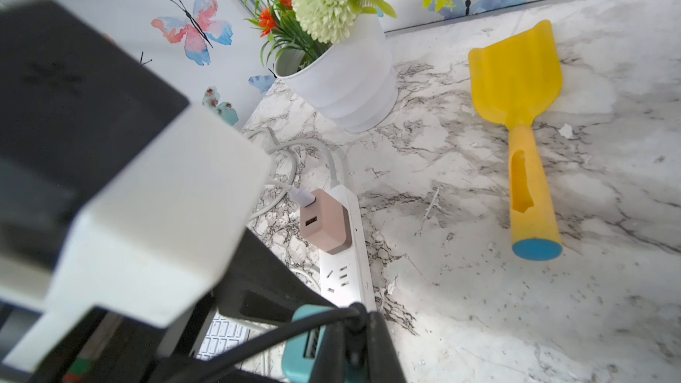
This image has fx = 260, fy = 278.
to point at the yellow toy shovel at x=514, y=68 how must the gripper move in left right and up down
Right by 15.3 centimeters, up by 6.8 centimeters
How far the fingers are from the power strip?
13.8 centimeters
aligned with the white flower pot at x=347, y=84 within 3.5 centimeters?
No
How far does the TCP still need to travel forward to reach the level of the yellow toy shovel?
19.9 centimeters
